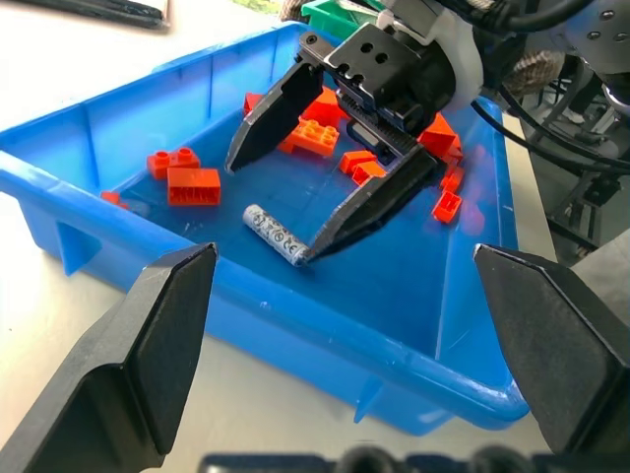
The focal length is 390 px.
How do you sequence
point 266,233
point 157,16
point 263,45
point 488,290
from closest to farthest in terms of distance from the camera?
point 488,290
point 266,233
point 263,45
point 157,16

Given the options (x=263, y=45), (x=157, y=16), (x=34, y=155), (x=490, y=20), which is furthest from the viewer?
(x=157, y=16)

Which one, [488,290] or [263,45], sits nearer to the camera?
[488,290]

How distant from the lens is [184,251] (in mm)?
94

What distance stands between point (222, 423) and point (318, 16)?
0.418 m

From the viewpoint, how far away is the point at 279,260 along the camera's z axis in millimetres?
221

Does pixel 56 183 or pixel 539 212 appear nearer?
pixel 56 183

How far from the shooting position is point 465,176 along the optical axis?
33.8cm

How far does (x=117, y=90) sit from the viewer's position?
0.202 meters

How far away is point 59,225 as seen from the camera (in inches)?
5.82

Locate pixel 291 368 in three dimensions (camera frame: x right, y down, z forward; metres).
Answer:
(-0.010, 0.059, 0.172)

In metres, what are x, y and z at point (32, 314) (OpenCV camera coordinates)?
(-0.120, 0.035, 0.164)

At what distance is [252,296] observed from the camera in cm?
12.8

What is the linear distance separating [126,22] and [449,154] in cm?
38.7

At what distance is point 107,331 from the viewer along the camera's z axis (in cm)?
6.4

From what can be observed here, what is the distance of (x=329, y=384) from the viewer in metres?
0.169

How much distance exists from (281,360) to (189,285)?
0.098 metres

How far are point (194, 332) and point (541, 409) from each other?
7.3 cm

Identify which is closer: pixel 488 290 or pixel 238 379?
pixel 488 290

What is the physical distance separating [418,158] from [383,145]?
0.097 ft

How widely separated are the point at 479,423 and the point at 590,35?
0.199 meters

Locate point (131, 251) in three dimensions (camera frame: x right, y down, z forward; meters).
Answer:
(-0.063, 0.006, 0.135)

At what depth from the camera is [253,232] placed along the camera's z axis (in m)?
0.234
